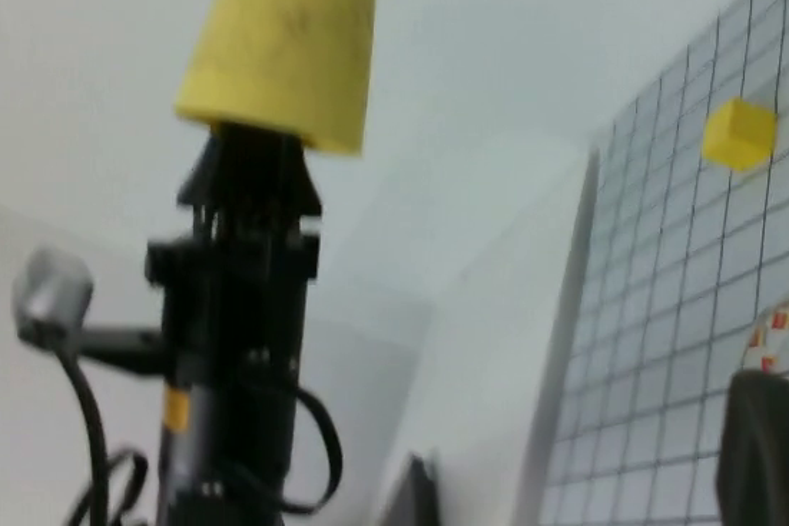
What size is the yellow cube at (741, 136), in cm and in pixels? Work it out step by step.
Actual size ≈ 5.0 cm
Edge pixels: (706, 124), (772, 147)
Apparent size = √((772 − 706)² + (147 − 124)²) = 70 px
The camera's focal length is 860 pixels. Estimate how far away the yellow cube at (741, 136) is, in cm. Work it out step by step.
Depth = focal length × actual size / apparent size = 860 × 5.0 / 70 = 61.4 cm
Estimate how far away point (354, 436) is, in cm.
154.5
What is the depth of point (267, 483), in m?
0.402
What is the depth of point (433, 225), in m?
1.329
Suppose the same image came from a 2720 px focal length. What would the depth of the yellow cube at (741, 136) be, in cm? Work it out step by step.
Depth = focal length × actual size / apparent size = 2720 × 5.0 / 70 = 194.3 cm
